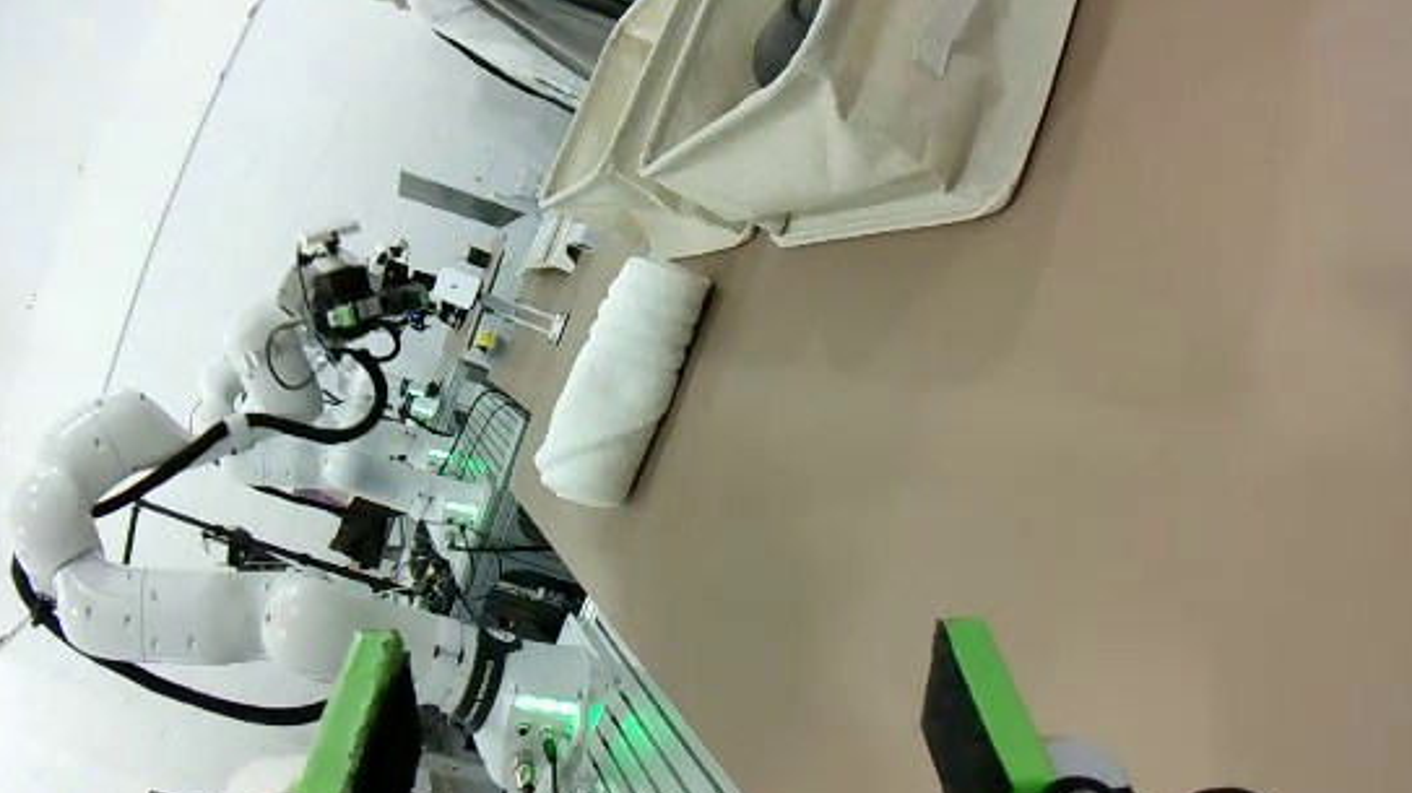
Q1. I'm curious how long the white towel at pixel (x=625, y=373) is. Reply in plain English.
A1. The longest visible dimension of the white towel at pixel (x=625, y=373) is 210 mm.

